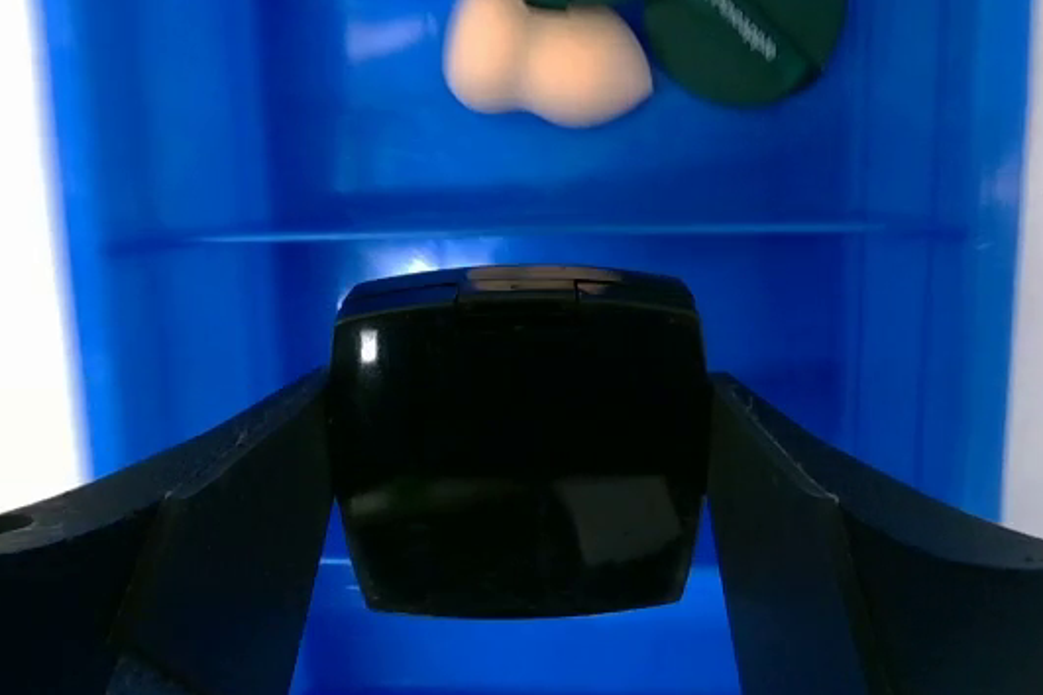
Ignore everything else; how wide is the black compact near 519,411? Approximately 6.5 cm.
